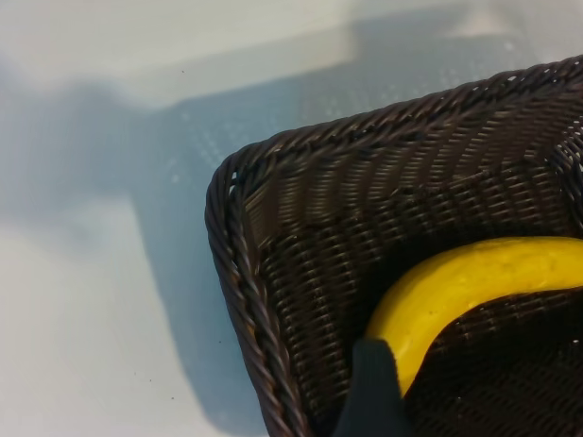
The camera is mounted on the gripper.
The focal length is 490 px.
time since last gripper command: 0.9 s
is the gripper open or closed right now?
can't tell from this view
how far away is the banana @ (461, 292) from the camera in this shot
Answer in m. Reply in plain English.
From the viewpoint of this photo, the banana @ (461, 292) is 0.164 m away.
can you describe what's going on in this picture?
a dark brown woven basket sits on a pale, slightly shiny surface, with a curved yellow banana inside it. a blurry dark shape, maybe part of the gripper, pokes in at the bottom edge. there are soft shadows on the surface around the basket.
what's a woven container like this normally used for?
it's normally used for holding or storing things like fruit, bread or small household items.
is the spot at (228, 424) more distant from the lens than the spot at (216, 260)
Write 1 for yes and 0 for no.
1
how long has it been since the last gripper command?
it's been 0.9 seconds since the last gripper command.
